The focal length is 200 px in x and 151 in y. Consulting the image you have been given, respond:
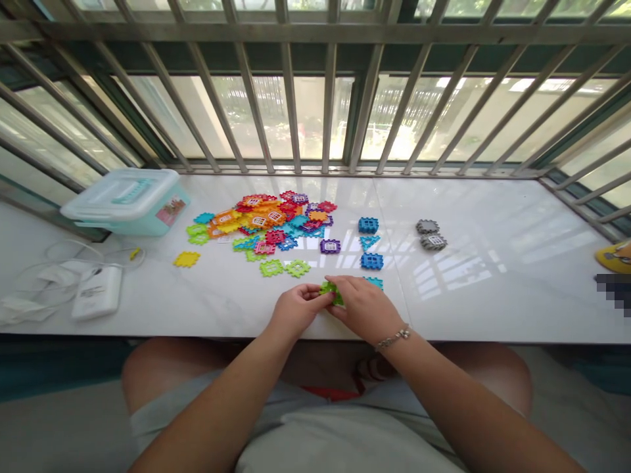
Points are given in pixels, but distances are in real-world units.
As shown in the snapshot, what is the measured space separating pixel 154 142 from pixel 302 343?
1223 mm

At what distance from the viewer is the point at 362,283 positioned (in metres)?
0.353

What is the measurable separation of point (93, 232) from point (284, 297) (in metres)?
0.584

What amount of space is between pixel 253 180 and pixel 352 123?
0.415 metres

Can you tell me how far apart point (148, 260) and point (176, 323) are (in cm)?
23.3

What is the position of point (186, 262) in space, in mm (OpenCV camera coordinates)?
(-319, 86, 509)

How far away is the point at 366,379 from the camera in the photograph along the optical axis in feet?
2.437

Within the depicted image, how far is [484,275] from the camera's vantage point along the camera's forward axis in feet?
3.396

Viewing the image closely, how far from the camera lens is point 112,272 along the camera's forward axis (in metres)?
0.472

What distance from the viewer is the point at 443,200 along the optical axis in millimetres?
884

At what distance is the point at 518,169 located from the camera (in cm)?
73.0

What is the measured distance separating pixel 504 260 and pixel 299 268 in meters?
1.047

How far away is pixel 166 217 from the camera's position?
56.3cm

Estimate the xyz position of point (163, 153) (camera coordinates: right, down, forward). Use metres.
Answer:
(-0.566, -0.410, 0.773)

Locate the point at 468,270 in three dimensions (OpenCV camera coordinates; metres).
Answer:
(0.888, 0.257, 1.158)

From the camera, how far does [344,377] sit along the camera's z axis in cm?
75.1

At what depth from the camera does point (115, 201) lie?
50.0cm
